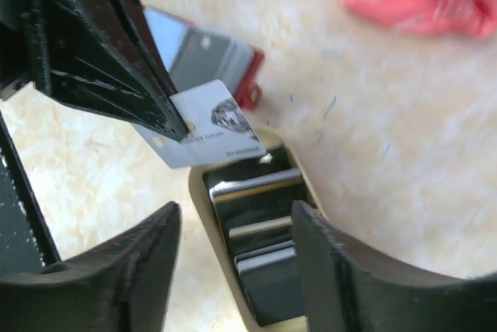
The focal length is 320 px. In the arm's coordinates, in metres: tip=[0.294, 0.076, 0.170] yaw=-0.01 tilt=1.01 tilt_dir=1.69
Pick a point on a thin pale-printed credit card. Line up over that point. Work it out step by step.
Thin pale-printed credit card: at (221, 140)
Going straight down, the gripper lands at: (270, 209)
Offset right in the image ~ -0.017 m
Offset up in the image ~ 0.042 m
Image right, in the arm's axes = (cos(yaw), sin(yaw)) = (cos(-0.01), sin(-0.01)) = (1.000, -0.010)
Image up, in the arm's axes = (-sin(yaw), cos(yaw)) = (0.010, 1.000)
Move = offset right * image right + offset up * image up = -0.017 * (1.000, -0.010) + 0.042 * (0.010, 1.000) = (-0.017, 0.042) m
Goal = tip + move = (0.294, 0.076) + (-0.017, 0.042) = (0.277, 0.118) m
Distance to move = sqrt((-0.017)**2 + 0.042**2) = 0.045 m
Lined up before moving (within 0.02 m)? 0.045 >= 0.02, so no
